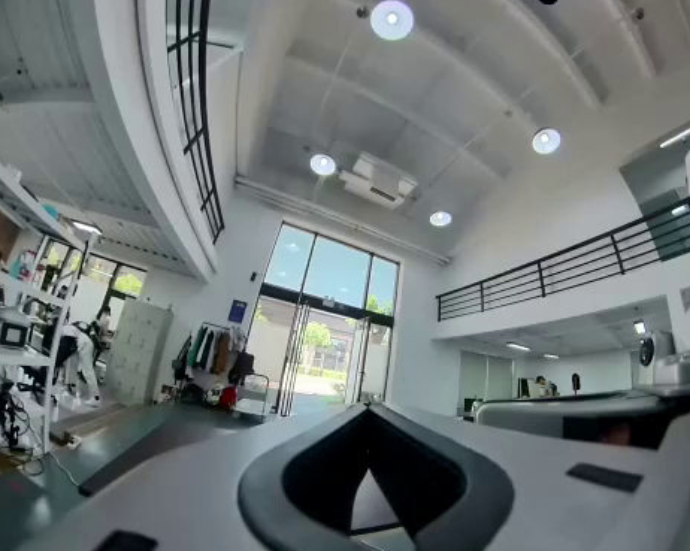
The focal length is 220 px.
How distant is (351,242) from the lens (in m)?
5.928

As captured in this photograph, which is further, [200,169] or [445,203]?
[445,203]

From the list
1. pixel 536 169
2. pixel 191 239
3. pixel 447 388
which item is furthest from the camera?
pixel 447 388

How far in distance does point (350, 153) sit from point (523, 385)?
888.9cm

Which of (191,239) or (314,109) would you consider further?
(314,109)

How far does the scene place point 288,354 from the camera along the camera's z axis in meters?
4.617

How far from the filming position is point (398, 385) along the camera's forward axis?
193.32 inches

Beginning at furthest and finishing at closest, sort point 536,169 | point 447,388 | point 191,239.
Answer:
point 447,388
point 536,169
point 191,239

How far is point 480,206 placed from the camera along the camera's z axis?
5372 mm

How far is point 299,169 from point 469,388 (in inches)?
304.21

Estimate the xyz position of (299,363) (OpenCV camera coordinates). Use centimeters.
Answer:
(-101.4, 190.4, 464.0)

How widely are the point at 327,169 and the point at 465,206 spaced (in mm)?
3812

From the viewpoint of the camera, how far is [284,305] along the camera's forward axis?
4.950 meters

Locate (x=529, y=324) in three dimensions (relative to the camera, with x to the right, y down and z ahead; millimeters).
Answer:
(3446, 882, 3348)

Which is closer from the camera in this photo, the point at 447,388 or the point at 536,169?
the point at 536,169

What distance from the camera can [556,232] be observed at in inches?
130.42

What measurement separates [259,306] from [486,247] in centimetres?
559.7

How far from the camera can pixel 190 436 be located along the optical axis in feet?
2.599

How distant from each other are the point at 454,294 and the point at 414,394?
2.845 metres

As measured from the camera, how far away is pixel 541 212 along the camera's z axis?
369.8cm

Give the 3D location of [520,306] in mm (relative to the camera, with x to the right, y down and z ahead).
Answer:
(3452, 575, 3644)

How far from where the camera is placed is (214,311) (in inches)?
161.47

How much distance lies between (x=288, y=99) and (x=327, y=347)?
17.686 feet
